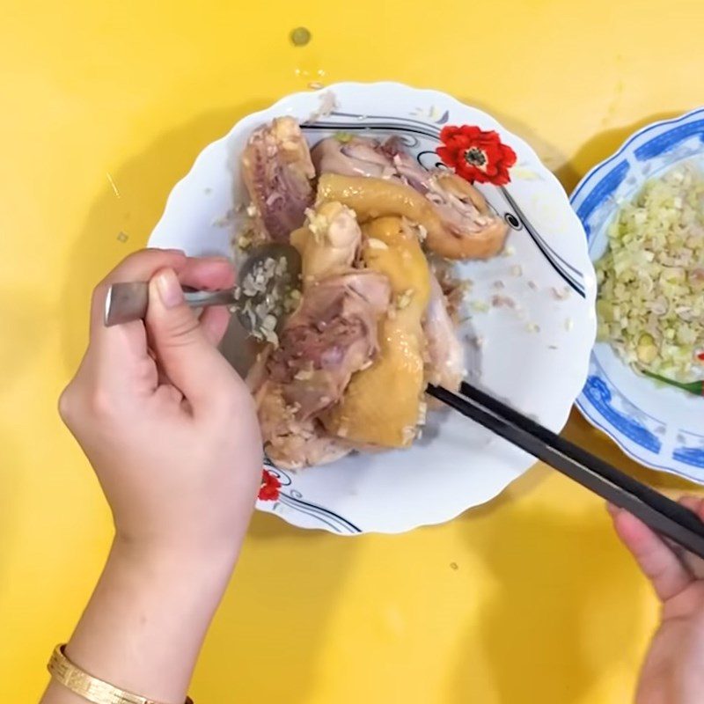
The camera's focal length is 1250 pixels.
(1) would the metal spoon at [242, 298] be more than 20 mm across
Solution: yes
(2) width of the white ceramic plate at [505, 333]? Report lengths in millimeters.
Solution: approx. 218 mm
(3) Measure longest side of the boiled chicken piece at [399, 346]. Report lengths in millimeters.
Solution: approx. 111 mm
